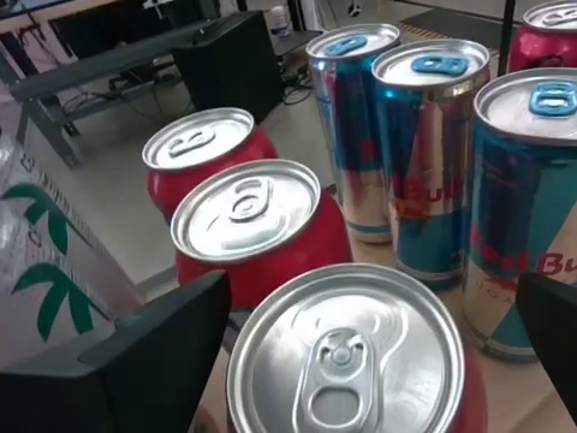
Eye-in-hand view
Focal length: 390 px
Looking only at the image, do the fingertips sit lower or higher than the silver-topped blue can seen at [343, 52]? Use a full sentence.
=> The fingertips are lower in the image.
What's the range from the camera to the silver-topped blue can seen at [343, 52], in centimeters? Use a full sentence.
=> The estimated depth of the silver-topped blue can seen at [343, 52] from the camera is 20.4 cm.
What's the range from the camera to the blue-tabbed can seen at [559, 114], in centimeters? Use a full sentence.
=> The estimated depth of the blue-tabbed can seen at [559, 114] from the camera is 12.6 cm.
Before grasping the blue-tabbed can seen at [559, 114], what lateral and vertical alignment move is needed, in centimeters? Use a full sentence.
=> The sideways and vertical offset from the gripper's axis to the blue-tabbed can seen at [559, 114] is 6.1 cm to the right and 4.4 cm up.
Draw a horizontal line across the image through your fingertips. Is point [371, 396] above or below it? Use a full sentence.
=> In the image, point [371, 396] is below the fingertips.
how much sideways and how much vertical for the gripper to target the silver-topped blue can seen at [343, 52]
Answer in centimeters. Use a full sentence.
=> To line the gripper up with the silver-topped blue can seen at [343, 52], it should move 0.9 cm to the left and 6.9 cm up.
